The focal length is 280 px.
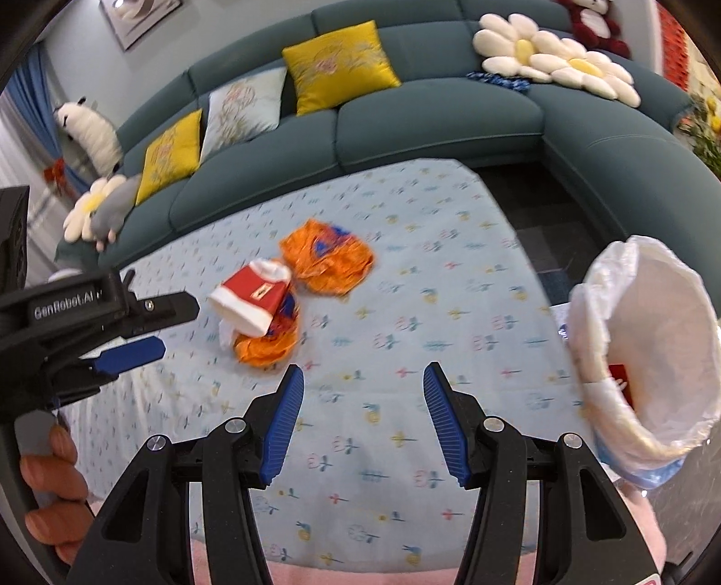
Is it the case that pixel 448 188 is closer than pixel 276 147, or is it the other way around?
pixel 448 188

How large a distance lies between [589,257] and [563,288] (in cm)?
19.1

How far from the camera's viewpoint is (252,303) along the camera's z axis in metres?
0.292

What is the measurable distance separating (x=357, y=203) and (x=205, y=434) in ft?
1.262

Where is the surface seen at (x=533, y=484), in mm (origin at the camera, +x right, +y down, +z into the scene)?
(143, 156, 158)

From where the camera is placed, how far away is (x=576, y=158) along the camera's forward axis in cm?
53.2

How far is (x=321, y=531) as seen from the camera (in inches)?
7.05

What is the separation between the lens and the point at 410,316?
0.932ft

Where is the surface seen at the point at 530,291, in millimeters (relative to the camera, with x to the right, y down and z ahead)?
(178, -2, 259)

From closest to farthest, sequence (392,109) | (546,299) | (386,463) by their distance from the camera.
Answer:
(386,463) < (546,299) < (392,109)

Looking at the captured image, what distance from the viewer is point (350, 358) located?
0.275m

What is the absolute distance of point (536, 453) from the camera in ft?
0.210

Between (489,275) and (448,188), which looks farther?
(448,188)

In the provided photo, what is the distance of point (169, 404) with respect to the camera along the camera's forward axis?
29.8 cm

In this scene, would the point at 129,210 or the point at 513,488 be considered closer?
the point at 513,488

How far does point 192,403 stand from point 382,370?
0.244 meters

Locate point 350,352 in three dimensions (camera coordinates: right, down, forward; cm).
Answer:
(-1.0, 6.0, 27.9)

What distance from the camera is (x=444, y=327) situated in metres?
0.267

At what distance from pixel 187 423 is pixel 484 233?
0.440 metres

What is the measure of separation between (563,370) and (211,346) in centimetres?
40.9

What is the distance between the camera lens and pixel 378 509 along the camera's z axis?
183mm

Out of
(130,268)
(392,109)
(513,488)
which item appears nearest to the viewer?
(513,488)

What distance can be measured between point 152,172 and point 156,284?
0.982m
